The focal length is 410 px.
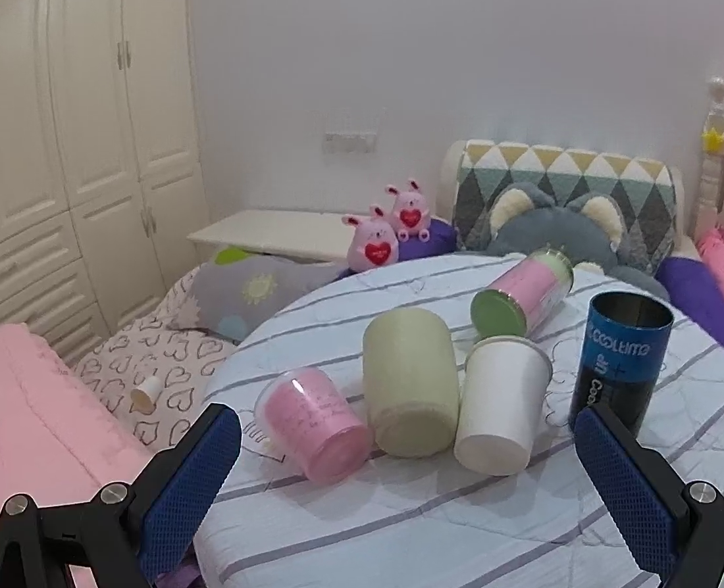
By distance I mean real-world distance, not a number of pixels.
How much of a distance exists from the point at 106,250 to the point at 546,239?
5.814 feet

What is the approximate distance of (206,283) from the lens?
132.9 centimetres

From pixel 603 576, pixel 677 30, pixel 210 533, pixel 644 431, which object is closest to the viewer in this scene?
pixel 603 576

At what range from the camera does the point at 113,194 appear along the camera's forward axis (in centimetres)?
157.5

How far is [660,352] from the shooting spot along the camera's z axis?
0.217 meters

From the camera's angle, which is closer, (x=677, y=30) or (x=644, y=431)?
(x=644, y=431)

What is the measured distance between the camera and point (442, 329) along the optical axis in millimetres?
331

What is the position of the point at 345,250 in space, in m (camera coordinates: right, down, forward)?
(-0.056, -0.143, 1.330)

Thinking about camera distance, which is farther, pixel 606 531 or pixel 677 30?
pixel 677 30

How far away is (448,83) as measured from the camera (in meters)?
1.212

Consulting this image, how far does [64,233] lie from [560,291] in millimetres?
1818

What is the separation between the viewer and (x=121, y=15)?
1.295 m

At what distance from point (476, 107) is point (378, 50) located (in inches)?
16.60

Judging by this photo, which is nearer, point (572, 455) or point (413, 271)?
point (572, 455)

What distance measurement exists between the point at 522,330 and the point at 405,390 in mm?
162

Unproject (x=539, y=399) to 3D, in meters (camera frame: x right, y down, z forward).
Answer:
(0.125, 0.076, 0.262)

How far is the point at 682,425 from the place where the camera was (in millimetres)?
252

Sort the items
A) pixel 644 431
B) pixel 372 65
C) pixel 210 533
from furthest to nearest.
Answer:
pixel 372 65 > pixel 644 431 > pixel 210 533

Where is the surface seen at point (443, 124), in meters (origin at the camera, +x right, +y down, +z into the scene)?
(0.271, -0.585, 1.293)

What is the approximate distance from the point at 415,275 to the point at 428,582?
0.414 m

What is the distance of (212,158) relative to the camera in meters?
1.918

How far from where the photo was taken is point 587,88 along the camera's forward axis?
3.241ft

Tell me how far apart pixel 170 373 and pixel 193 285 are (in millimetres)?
366
